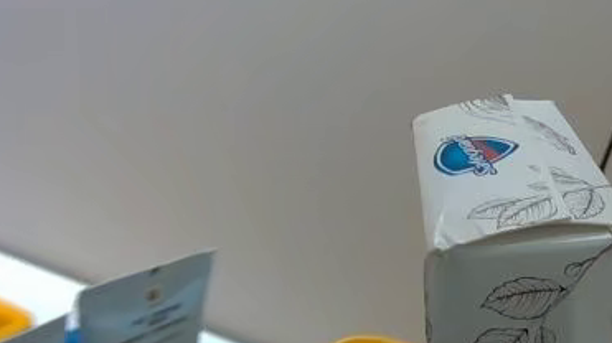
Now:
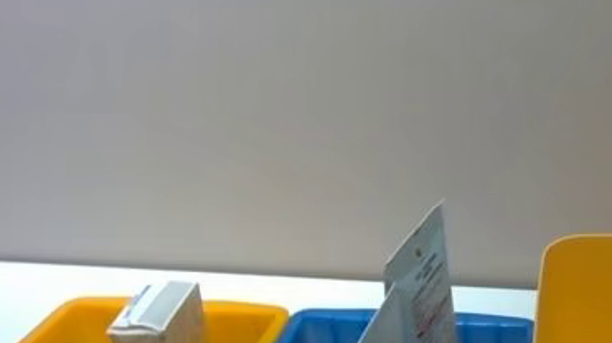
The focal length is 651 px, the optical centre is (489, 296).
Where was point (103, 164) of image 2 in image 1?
out of view
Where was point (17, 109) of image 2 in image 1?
out of view
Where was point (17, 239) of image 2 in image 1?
out of view
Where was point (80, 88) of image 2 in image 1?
out of view
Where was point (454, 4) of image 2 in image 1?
[355, 59]
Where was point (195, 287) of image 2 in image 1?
out of view
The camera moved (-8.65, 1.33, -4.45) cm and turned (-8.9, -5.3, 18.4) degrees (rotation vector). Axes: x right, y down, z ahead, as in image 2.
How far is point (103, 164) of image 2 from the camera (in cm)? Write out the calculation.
Same point in image 1: out of view, so can't triangulate
Depth by eye ≈ 58.8 cm
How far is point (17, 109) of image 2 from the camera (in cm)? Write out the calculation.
Same point in image 1: out of view, so can't triangulate
Depth by eye ≈ 56.5 cm
